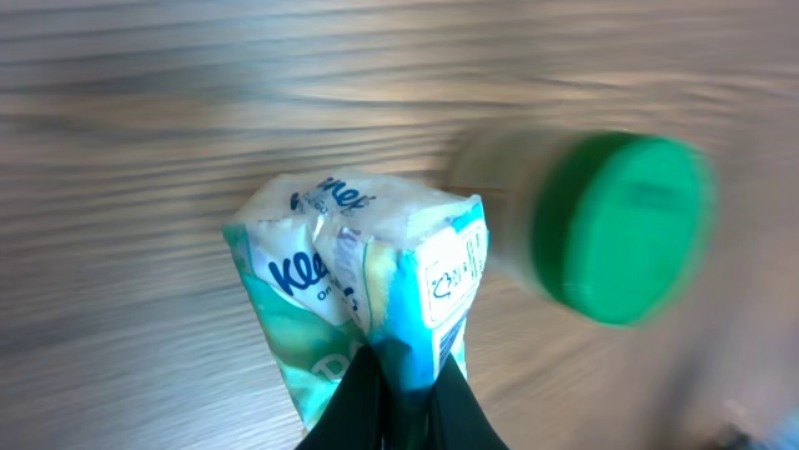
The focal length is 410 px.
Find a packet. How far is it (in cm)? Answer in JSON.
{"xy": [358, 245], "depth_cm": 6.7}
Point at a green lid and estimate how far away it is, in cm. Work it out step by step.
Position in the image: (626, 200)
Edges: (601, 322), (638, 136)
Apparent span = sqrt((638 - 601)**2 + (322 - 136)**2) = 190 px
Real span ~ 6.1 cm
Distance from the camera = focal length * real span / apparent span = 410 * 6.1 / 190 = 13.2 cm
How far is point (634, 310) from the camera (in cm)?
14.2
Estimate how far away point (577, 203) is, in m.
0.121
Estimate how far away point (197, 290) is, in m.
0.157
